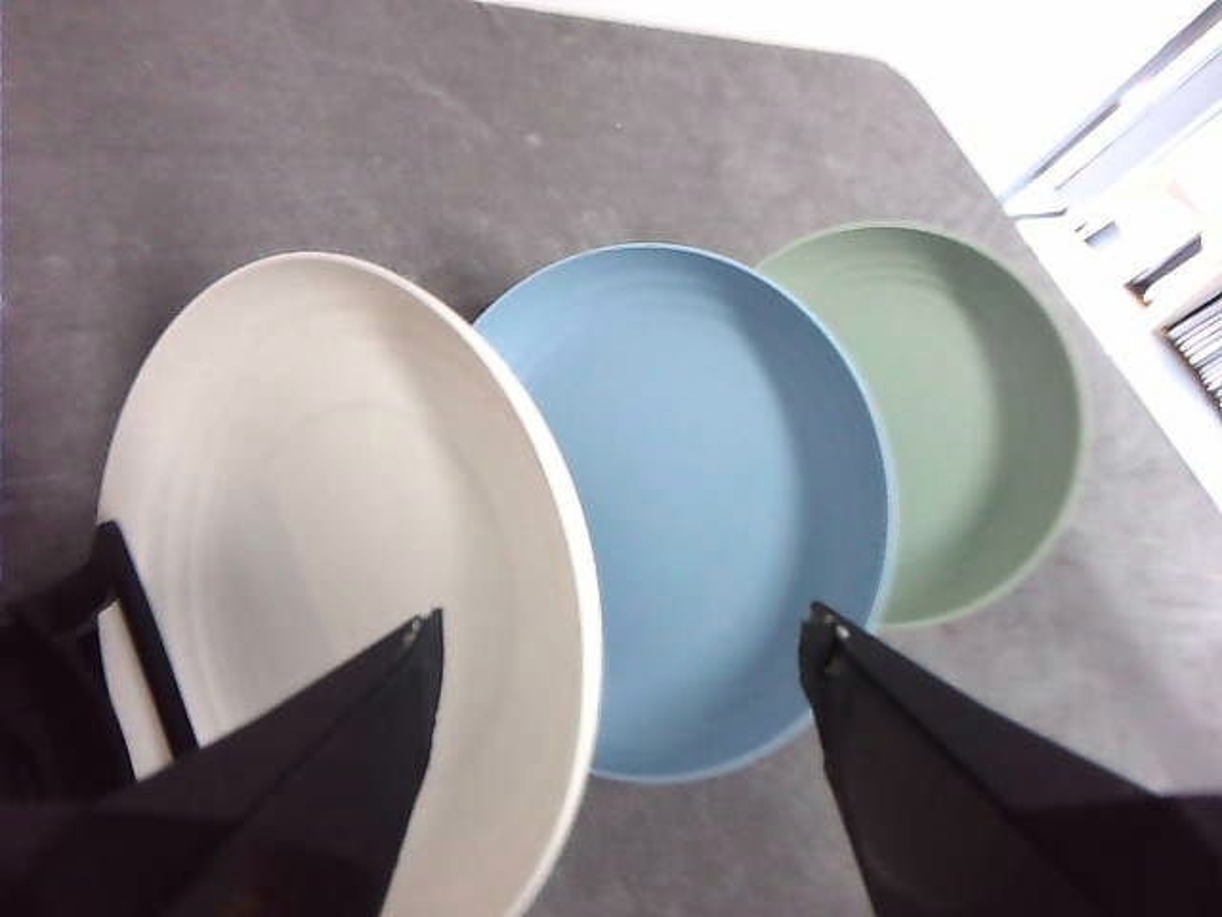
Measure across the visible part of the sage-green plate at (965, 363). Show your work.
Physical size ≈ 18.1 cm
Opposite edges: (884, 225), (1011, 587)
Apparent size = √((1011 - 884)² + (587 - 225)²) = 384 px
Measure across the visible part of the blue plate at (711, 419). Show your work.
Physical size ≈ 18.9 cm
Opposite edges: (643, 245), (775, 746)
Apparent size = √((775 - 643)² + (746 - 245)²) = 518 px
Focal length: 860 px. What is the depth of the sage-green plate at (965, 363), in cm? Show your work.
Depth = focal length · physical size / apparent size = 860 · 18.1 / 384 = 40.5 cm
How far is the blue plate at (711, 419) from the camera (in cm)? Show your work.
Depth = focal length · physical size / apparent size = 860 · 18.9 / 518 = 31.4 cm
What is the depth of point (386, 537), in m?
0.263
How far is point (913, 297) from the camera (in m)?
0.432
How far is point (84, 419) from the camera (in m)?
0.351
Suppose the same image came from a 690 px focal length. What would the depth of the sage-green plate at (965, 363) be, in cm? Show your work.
Depth = focal length · physical size / apparent size = 690 · 18.1 / 384 = 32.5 cm
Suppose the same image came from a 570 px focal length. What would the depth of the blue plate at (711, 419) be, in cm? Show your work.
Depth = focal length · physical size / apparent size = 570 · 18.9 / 518 = 20.8 cm
